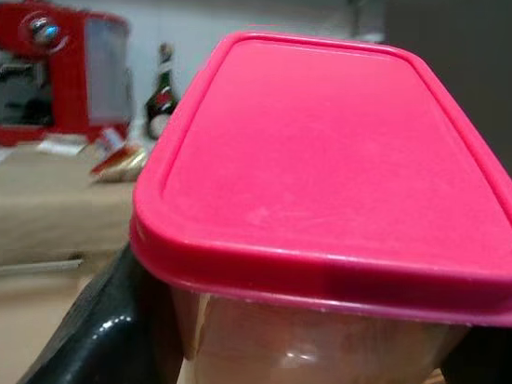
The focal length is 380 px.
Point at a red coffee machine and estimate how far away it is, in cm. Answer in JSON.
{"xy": [77, 46], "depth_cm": 77.4}
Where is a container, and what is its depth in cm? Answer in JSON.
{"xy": [329, 220], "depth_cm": 5.6}
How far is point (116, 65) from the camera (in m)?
0.831
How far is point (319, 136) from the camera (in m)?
0.070
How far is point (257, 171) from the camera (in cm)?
6.1
